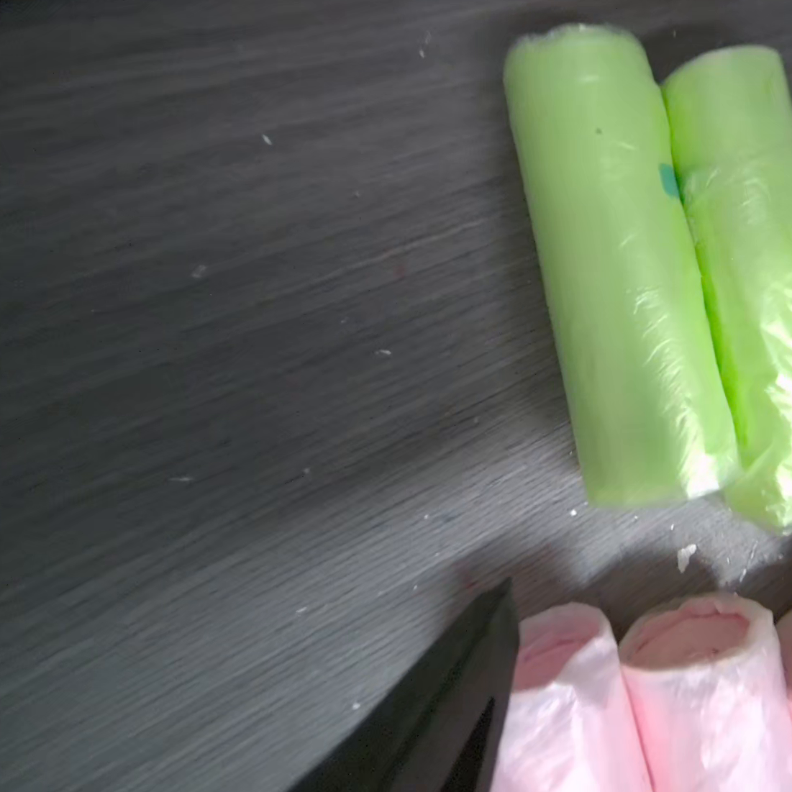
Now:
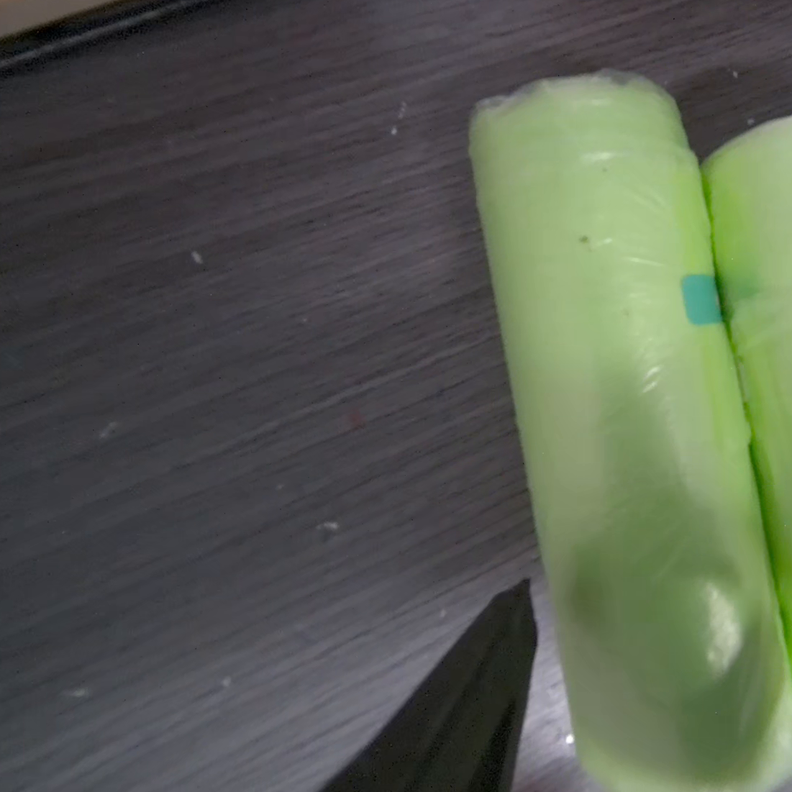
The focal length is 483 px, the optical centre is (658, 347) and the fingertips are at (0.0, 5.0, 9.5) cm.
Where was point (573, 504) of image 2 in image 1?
[585, 314]
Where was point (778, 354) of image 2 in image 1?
[715, 206]
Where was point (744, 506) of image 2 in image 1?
[698, 317]
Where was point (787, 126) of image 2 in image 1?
[715, 56]
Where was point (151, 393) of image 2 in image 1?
[235, 244]
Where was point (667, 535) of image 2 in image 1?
[651, 333]
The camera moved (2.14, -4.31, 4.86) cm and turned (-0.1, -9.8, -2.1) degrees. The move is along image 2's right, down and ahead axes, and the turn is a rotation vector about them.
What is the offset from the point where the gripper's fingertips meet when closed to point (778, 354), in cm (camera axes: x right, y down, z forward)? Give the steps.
Match in image 1: (715, 206)
Lens distortion: small, but non-square pixels can throw off triangulation
Depth by eye ~ 9.8 cm
Right of the camera = (x - centre x) * depth / focal length = (778 - 658) * 9.8 / 483 = 2.4 cm
Down from the camera = (y - centre y) * depth / focal length = (354 - 347) * 9.8 / 483 = 0.1 cm
Offset = (right, down, depth) - fingertips = (2.4, 0.1, 9.8) - (0.0, 5.0, 9.5) = (2.4, -4.9, 0.3) cm
Is that point where the fingertips would close? no
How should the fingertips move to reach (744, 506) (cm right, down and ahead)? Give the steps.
Match in image 1: (698, 317)
Lens distortion: small
Corrected for the turn = (698, 317) rotated by (0.1, 9.8, 2.1) degrees = (784, 318)
Disparity in y = 318 - 506 = -188 px
Pixels from centre = 318 - 347 = -29 px
Depth = (focal length * move down - pixels from centre * move ahead) / disparity = (483 * (-4.31) - (-29) * 4.86) / (-188) = (-2081.73 - (-140.94)) / (-188) = -1940.79 / (-188) = 10.3 cm
Right of the camera ~ 1.8 cm
Down from the camera ~ 3.2 cm
Offset = (right, down, depth) - fingertips = (1.8, 3.2, 10.3) - (0.0, 5.0, 9.5) = (1.8, -1.8, 0.8) cm
Is that point where the fingertips would close? no
